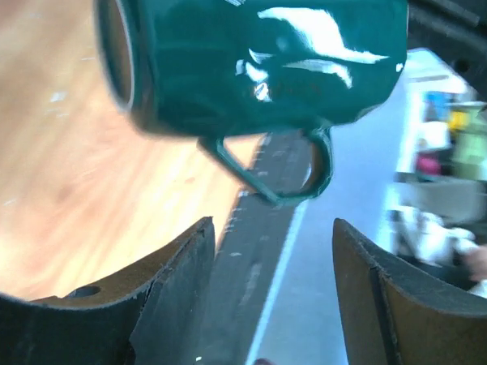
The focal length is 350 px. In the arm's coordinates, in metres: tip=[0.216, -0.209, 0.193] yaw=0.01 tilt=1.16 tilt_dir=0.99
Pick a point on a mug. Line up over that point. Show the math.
Mug: pixel (232, 60)
Going straight down, the gripper lands at: (75, 200)
Error right in the image: about -0.035 m, ignoring height (the point only appears right of the landing spot because of the viewpoint)
Error up in the image: about 0.058 m
Image right, in the arm's axes = (cos(yaw), sin(yaw)) = (cos(0.01), sin(0.01)) = (1.000, 0.010)
Image up, in the arm's axes = (-sin(yaw), cos(yaw)) = (-0.010, 1.000)
Move = error right * image right + error up * image up = -0.035 * (1.000, 0.010) + 0.058 * (-0.010, 1.000) = (-0.036, 0.058) m
Target = tip + move = (0.216, -0.209) + (-0.036, 0.058) = (0.180, -0.151) m
Length of the move = sqrt((-0.036)^2 + 0.058^2) = 0.068 m
Lined up before moving (within 0.02 m)? 0.068 >= 0.02, so no
